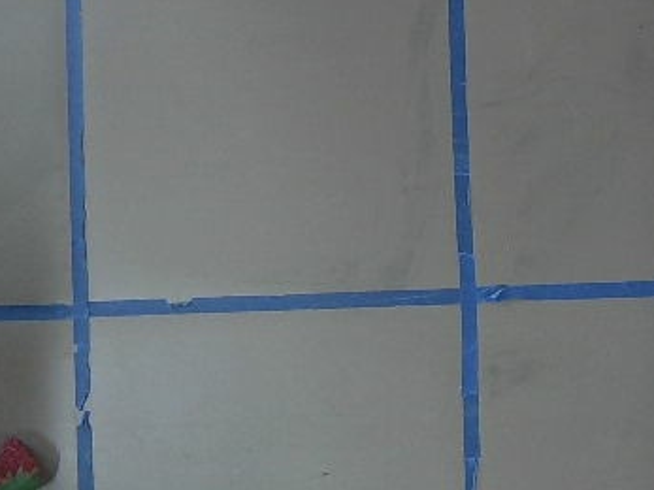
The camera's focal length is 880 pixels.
how far away is the surface at [268, 114] from the camera in this shot
Answer in inches. Return JSON.
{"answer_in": 21.9}
How far is the surface at [507, 430] from where the picture was taken (inches)? Return JSON.
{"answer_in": 21.3}
Looking at this photo, what's the depth of the surface at [340, 21] (inches)? Return JSON.
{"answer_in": 21.8}
Compute the depth of the surface at [513, 255] in camera coordinates. Answer in inches. Return JSON.
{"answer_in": 21.3}
Is the surface at [345, 85] more than 14 inches from where the picture was taken? Return JSON.
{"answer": true}
